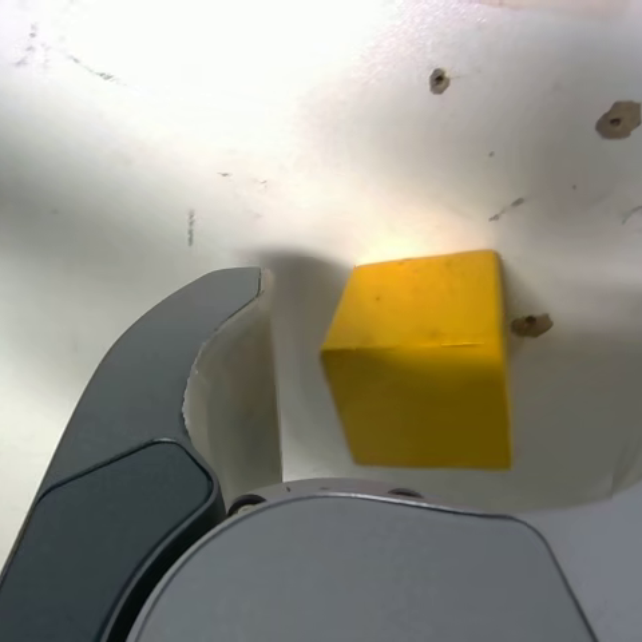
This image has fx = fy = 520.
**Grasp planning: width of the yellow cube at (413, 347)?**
Approximately 0.040 m

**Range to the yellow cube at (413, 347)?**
Approximately 0.114 m

